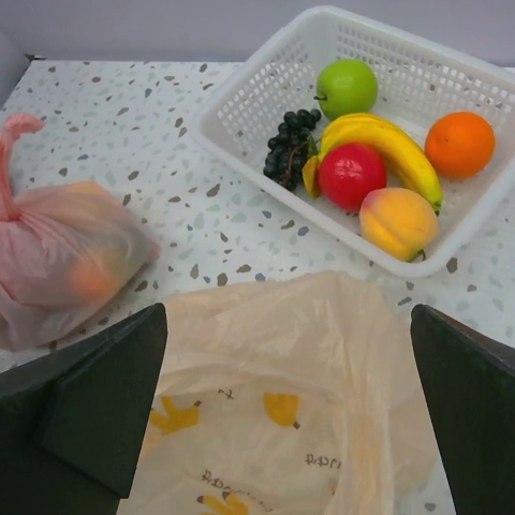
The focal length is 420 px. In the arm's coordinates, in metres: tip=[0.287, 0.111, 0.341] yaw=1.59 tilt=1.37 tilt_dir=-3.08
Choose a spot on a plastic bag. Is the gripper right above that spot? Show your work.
Plastic bag: pixel (37, 260)
Where the gripper would land: (355, 426)
Error right in the image ≈ -0.310 m
Error up in the image ≈ 0.152 m
Image right, in the arm's axes = (cos(yaw), sin(yaw)) = (cos(1.59), sin(1.59)) = (-0.019, 1.000)
Image up, in the arm's axes = (-sin(yaw), cos(yaw)) = (-1.000, -0.019)
Move = error right × image right + error up × image up = -0.310 × (-0.019, 1.000) + 0.152 × (-1.000, -0.019) = (-0.146, -0.313) m
Goal = tip + move = (0.287, 0.111) + (-0.146, -0.313) = (0.141, -0.202) m
Distance to move = √((-0.146)² + (-0.313)²) = 0.345 m
Lined up (within 0.02 m)? 0.345 ≥ 0.02, so no
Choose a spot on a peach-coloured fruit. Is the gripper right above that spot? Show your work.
Peach-coloured fruit: pixel (398, 220)
Where the gripper would land: (355, 426)
Error right in the image ≈ 0.062 m
Error up in the image ≈ 0.187 m
Image right, in the arm's axes = (cos(yaw), sin(yaw)) = (cos(1.59), sin(1.59)) = (-0.019, 1.000)
Image up, in the arm's axes = (-sin(yaw), cos(yaw)) = (-1.000, -0.019)
Move = error right × image right + error up × image up = 0.062 × (-0.019, 1.000) + 0.187 × (-1.000, -0.019) = (-0.188, 0.058) m
Goal = tip + move = (0.287, 0.111) + (-0.188, 0.058) = (0.099, 0.169) m
Distance to move = √((-0.188)² + 0.058²) = 0.197 m
Lined up (within 0.02 m)? 0.197 ≥ 0.02, so no
